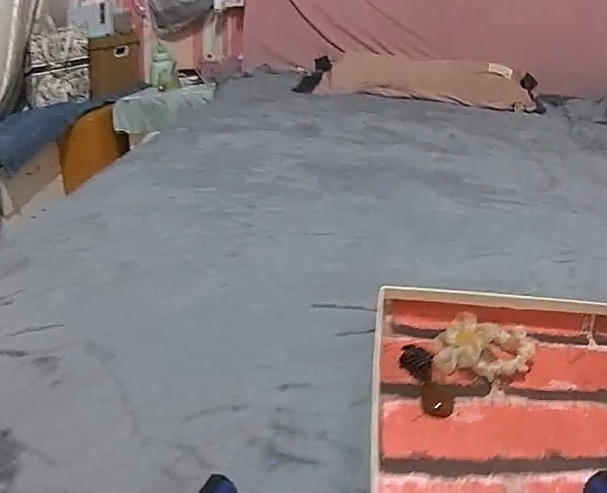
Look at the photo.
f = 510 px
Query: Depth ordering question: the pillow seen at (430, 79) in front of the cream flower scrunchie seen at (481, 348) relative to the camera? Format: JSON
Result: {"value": false}
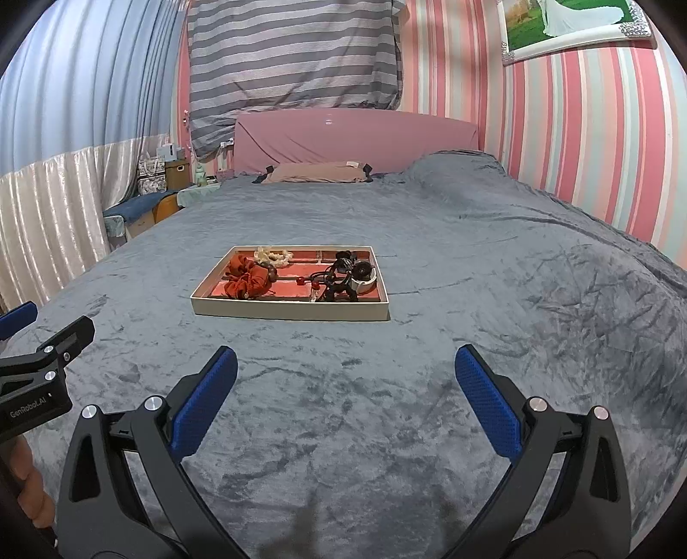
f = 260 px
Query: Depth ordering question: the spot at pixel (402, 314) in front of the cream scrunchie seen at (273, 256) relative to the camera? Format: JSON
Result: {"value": true}
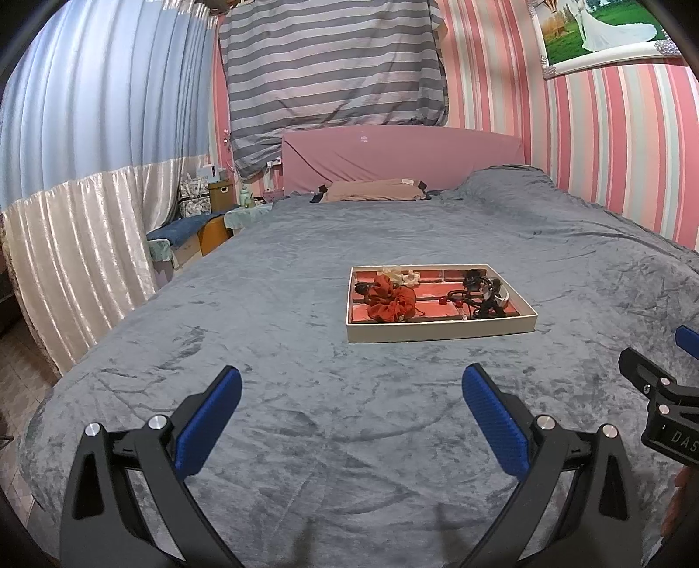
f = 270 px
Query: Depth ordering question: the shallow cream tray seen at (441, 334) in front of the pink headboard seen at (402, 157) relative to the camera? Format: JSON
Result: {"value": true}
